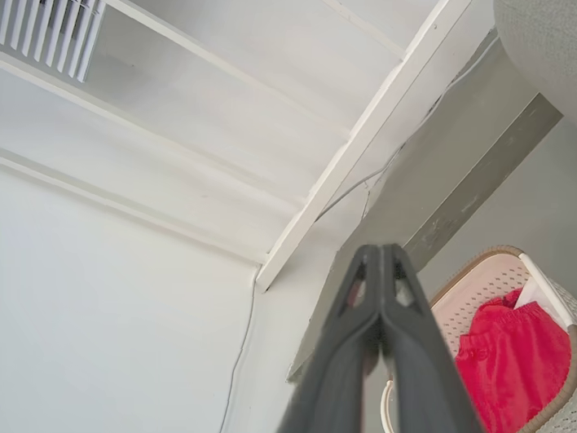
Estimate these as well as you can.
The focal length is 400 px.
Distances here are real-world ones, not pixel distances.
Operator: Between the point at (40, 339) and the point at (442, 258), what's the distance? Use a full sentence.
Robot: As the crow flies, the point at (40, 339) to the point at (442, 258) is 854 mm.
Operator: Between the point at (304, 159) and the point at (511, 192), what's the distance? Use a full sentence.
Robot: As the crow flies, the point at (304, 159) to the point at (511, 192) is 591 mm.
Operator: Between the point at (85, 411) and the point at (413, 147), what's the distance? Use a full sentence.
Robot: As the crow flies, the point at (85, 411) to the point at (413, 147) is 958 mm.
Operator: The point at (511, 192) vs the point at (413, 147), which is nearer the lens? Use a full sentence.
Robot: Comparing the point at (511, 192) and the point at (413, 147), the smaller distance from the camera belongs to the point at (511, 192).
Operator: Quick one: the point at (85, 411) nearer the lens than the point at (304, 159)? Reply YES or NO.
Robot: YES
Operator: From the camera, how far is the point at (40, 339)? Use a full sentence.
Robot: Looking through the camera, the point at (40, 339) is about 920 mm away.
